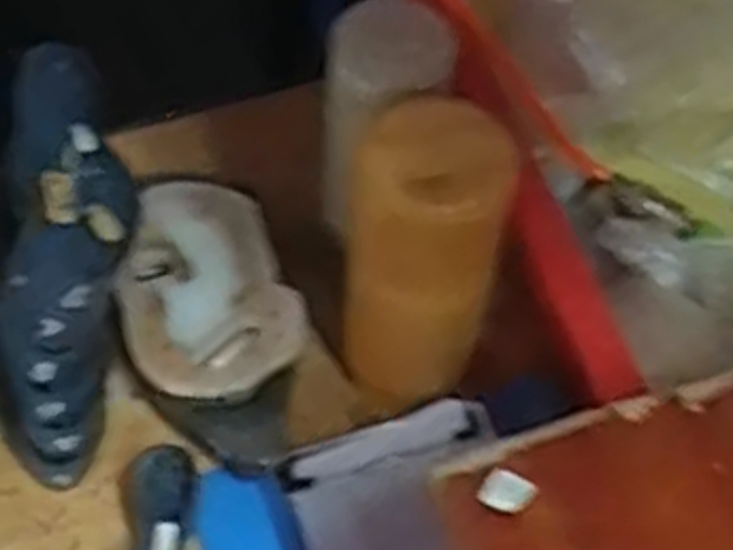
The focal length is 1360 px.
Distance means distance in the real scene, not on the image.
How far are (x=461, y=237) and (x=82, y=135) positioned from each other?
192mm

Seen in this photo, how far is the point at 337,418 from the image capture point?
83.0 centimetres

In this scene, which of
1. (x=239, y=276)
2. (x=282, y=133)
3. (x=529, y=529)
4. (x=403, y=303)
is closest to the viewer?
(x=529, y=529)

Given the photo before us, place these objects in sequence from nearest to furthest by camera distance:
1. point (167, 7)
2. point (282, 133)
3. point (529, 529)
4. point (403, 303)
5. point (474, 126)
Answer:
1. point (529, 529)
2. point (474, 126)
3. point (403, 303)
4. point (282, 133)
5. point (167, 7)

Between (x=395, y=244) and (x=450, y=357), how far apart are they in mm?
97

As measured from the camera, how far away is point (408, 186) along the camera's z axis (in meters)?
0.640

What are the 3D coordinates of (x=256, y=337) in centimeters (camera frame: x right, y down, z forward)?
(-6.2, 3.6, 77.0)

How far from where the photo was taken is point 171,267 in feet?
2.618

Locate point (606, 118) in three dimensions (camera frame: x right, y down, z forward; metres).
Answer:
(0.136, -0.089, 0.794)

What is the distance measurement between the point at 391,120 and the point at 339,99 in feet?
0.208

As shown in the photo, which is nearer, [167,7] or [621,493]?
[621,493]

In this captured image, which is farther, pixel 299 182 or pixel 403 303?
pixel 299 182

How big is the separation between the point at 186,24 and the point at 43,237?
1213 millimetres

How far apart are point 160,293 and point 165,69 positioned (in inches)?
44.10

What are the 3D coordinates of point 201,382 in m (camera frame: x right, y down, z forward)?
(-0.093, 0.060, 0.761)

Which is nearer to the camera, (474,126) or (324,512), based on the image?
(474,126)

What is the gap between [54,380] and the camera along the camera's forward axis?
0.692m

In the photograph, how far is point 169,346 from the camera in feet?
2.541

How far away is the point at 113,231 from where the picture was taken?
642 mm

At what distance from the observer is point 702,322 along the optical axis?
2.503ft

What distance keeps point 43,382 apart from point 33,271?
0.069 metres

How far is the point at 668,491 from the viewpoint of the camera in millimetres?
556

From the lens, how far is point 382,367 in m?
0.757
